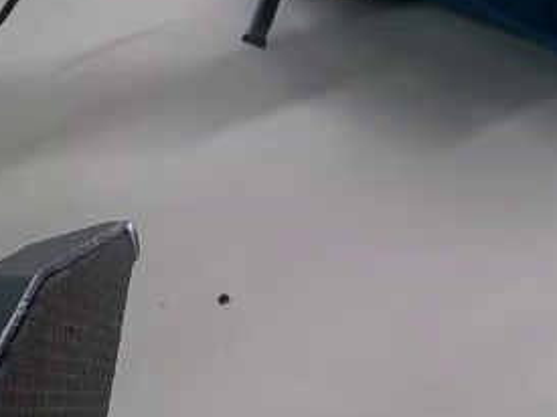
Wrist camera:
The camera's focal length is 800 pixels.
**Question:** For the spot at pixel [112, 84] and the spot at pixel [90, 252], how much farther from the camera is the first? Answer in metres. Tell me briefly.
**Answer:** Close to 0.36 meters.

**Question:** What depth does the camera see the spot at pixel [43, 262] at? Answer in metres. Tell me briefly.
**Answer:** Maybe 0.08 meters.

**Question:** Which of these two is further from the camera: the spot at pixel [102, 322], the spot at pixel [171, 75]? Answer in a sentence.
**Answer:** I think the spot at pixel [171, 75].

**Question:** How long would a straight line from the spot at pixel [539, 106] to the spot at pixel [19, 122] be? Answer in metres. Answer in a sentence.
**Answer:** It comes to 0.28 meters.

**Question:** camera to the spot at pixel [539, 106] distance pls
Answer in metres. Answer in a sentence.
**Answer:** It's about 0.41 meters away.

